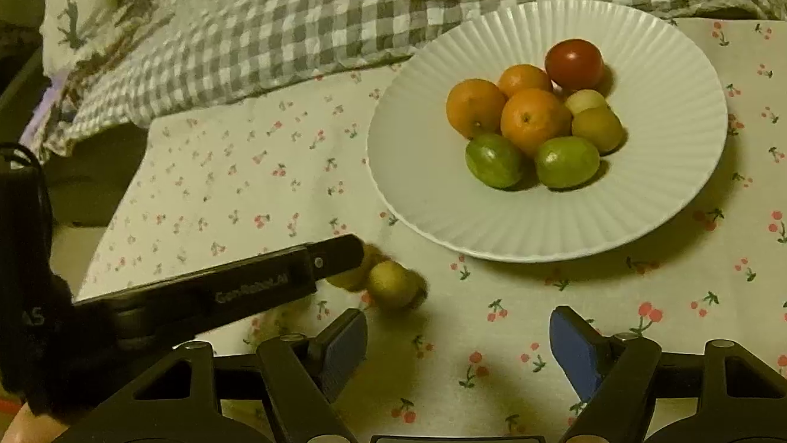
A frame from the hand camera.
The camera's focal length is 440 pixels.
The red tomato at (575, 64) is the destination. Which way should the pale yellow fruit at (394, 286) be pushed: left or right?

Right.

In the robot's view, is the pale yellow fruit at (394, 286) narrower than 0.6 in? Write 1 for yes and 0 for no.

0

Which direction, right or left, gets the white plate at (667, 96) over to the pale yellow fruit at (394, 286)?

Left.

To place the white plate at (667, 96) at the pale yellow fruit at (394, 286), would a person move it down or up in the picture?

Down.

Image-space vertical direction of the red tomato at (575, 64) relative to the pale yellow fruit at (394, 286): up or down?

Up.

